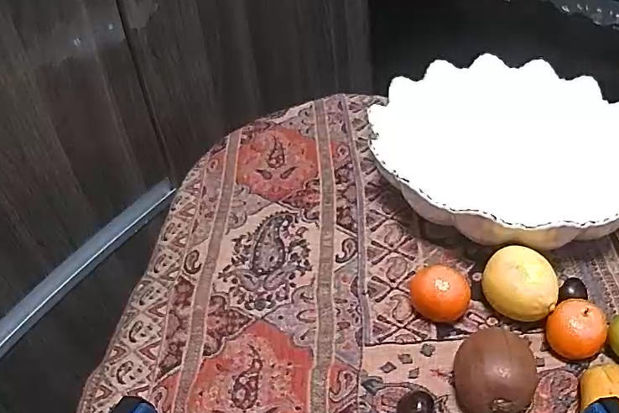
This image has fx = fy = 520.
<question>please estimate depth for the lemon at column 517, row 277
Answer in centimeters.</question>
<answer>37.0 centimeters.</answer>
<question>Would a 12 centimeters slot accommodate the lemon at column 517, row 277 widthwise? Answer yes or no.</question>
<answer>yes</answer>
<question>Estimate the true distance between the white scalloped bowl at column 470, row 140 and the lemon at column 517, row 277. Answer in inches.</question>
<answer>Estimated: 9.0 inches.</answer>
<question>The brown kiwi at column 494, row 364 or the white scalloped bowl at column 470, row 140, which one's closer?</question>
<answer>The brown kiwi sits closer.</answer>
